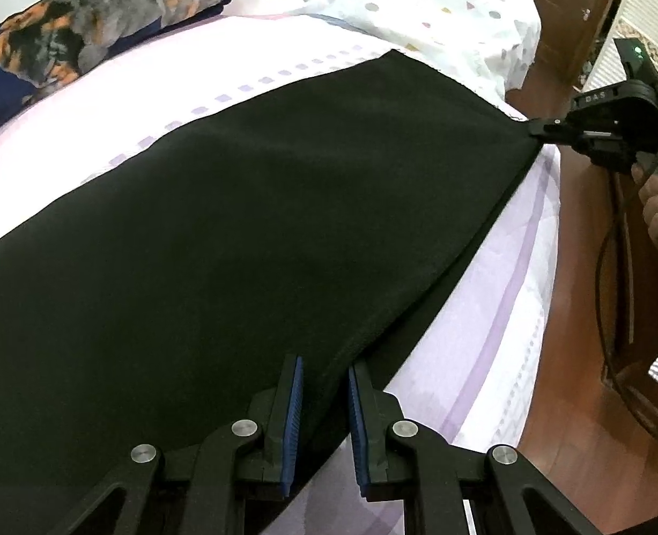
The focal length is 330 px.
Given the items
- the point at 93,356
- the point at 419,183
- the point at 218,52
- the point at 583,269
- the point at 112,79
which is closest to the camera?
the point at 93,356

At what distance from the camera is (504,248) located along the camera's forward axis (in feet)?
0.65

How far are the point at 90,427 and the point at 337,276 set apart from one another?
0.14m

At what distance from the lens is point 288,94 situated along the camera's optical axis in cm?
24.6

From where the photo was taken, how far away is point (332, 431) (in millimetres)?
121

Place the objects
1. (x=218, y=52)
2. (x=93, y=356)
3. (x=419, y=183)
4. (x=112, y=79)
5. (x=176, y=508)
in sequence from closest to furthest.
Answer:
(x=176, y=508), (x=93, y=356), (x=419, y=183), (x=112, y=79), (x=218, y=52)

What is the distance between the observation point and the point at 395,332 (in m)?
0.15

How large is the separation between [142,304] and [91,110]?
9.72 inches

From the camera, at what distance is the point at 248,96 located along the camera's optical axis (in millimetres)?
261

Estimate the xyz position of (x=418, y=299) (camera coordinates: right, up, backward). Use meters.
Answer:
(0.044, -0.016, -0.159)

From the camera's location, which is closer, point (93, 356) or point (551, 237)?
point (93, 356)

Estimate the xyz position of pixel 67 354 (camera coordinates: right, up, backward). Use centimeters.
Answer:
(-12.3, -4.0, -11.6)

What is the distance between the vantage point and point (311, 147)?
8.23 inches

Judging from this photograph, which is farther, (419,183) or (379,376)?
(419,183)

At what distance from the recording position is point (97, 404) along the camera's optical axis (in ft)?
0.36

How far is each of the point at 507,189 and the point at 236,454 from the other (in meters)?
0.24

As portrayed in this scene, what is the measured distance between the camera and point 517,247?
20.1 centimetres

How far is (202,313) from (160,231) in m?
0.06

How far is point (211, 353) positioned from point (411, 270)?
0.10 meters

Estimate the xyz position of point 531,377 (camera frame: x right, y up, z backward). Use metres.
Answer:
(0.114, -0.060, -0.152)

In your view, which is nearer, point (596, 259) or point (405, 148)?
point (405, 148)

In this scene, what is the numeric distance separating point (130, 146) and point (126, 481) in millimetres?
237

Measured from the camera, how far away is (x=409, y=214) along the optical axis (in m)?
0.19
